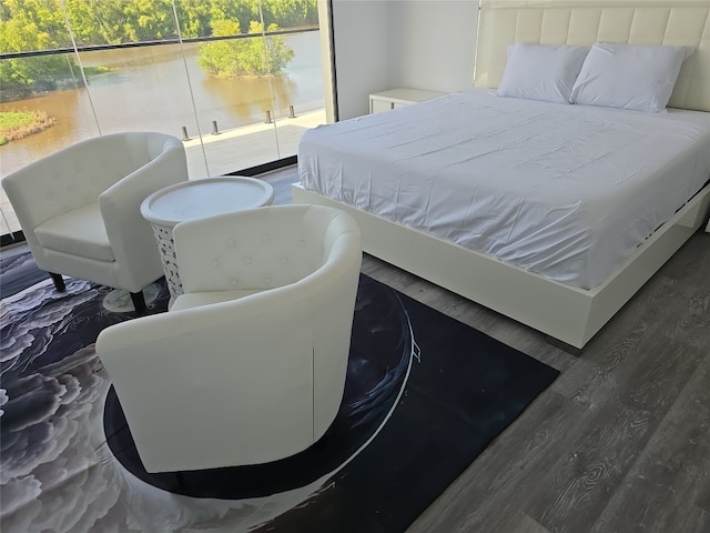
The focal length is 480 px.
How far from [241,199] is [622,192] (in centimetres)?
162

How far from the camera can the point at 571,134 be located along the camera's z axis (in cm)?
258

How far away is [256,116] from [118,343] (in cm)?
487

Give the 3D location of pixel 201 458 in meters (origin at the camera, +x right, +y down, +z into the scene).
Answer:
(-0.45, 0.56, 1.40)

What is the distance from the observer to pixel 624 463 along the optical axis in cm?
154

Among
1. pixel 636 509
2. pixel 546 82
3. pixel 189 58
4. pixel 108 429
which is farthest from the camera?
pixel 189 58

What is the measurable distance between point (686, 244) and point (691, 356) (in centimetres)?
111

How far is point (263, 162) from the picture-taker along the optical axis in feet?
14.5

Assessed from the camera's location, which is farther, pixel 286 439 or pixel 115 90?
pixel 115 90

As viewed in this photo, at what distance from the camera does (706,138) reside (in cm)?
249

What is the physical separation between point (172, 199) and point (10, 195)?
30.2 inches

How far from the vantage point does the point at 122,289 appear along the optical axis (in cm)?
231

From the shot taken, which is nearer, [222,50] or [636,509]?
[636,509]

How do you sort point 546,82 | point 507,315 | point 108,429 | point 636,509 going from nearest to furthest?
point 636,509
point 108,429
point 507,315
point 546,82

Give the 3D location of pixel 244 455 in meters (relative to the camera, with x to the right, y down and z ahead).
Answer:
(-0.33, 0.56, 1.41)

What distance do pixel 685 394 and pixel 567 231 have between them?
2.44 ft

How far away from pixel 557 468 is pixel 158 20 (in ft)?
13.6

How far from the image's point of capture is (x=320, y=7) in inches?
169

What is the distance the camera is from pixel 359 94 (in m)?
4.77

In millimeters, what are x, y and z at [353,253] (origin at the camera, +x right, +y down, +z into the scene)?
(-5, -35, 1316)

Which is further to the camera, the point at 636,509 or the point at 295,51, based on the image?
the point at 295,51

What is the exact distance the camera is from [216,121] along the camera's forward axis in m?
5.36

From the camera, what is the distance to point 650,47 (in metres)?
3.00
